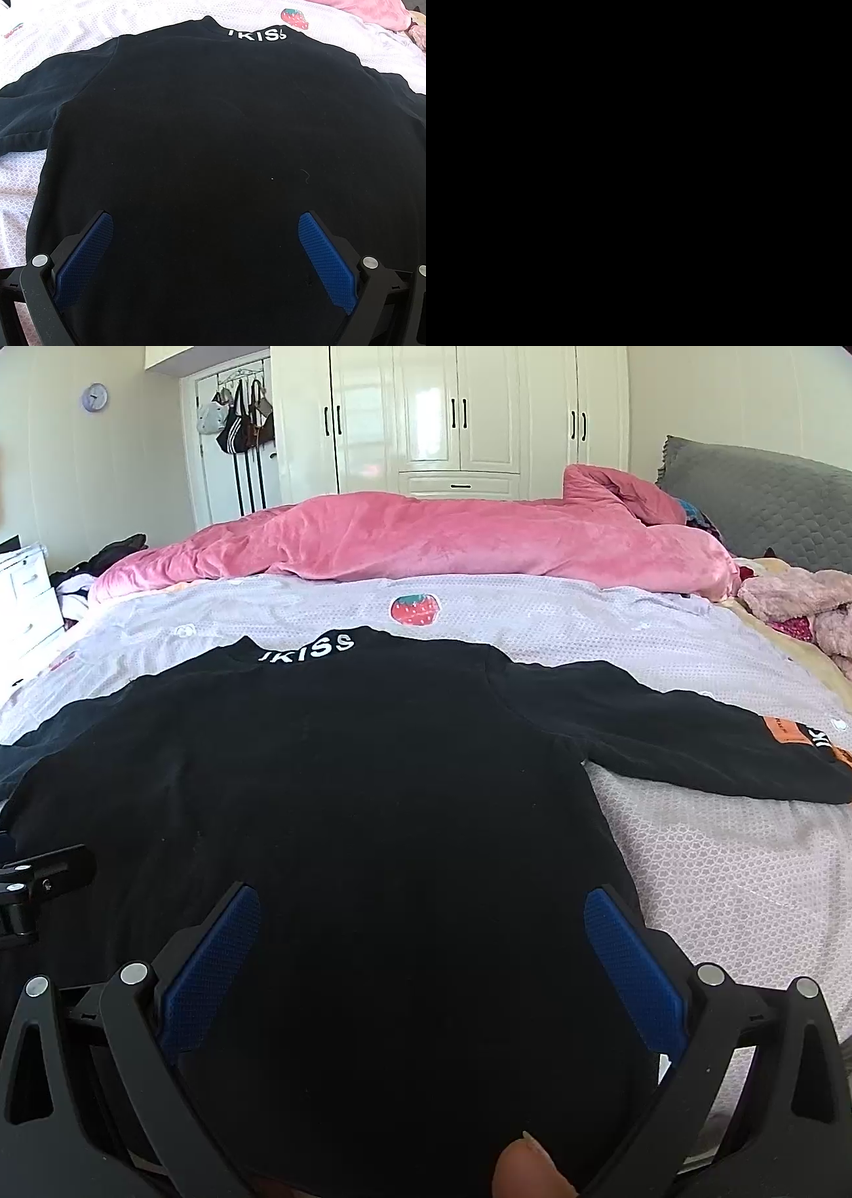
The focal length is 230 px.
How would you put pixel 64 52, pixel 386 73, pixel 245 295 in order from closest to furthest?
pixel 245 295 < pixel 64 52 < pixel 386 73

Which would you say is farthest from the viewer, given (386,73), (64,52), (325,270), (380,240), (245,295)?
(386,73)

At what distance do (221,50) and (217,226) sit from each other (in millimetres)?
203

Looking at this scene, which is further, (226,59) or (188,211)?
(226,59)

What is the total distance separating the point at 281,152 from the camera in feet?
0.57

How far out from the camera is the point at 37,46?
23.3 cm

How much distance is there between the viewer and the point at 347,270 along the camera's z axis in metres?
0.07

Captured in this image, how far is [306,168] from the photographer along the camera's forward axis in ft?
0.56

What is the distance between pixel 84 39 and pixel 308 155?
1.054ft

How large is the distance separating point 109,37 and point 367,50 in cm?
46.4

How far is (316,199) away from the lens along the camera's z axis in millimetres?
158

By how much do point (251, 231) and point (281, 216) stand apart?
23 mm

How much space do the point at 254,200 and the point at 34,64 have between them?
0.32 metres

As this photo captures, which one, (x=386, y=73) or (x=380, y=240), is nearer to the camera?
(x=380, y=240)

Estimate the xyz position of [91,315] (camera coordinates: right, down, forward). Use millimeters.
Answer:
(-70, 87, 103)

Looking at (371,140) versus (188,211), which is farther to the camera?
(371,140)

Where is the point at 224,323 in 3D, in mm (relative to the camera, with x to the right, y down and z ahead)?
(7, 88, 112)

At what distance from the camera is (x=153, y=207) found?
139 millimetres

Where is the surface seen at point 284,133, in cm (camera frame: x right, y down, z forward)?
(6.1, -3.3, 18.5)

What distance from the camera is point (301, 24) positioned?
0.33 meters

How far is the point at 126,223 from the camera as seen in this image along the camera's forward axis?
0.431ft

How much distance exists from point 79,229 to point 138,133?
0.08m

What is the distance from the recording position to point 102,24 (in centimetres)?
27.1
